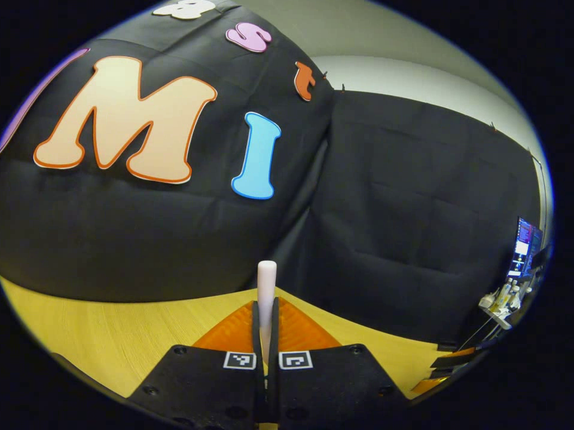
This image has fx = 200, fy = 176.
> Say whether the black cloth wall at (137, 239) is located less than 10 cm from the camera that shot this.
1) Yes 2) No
2
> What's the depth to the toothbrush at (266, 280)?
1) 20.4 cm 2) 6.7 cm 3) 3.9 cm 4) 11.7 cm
4
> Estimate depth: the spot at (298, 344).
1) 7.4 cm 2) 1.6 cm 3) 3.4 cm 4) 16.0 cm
1
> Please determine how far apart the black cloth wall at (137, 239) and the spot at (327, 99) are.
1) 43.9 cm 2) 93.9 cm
2
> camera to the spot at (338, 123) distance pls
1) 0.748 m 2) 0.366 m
1
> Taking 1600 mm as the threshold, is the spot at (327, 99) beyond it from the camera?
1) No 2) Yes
1
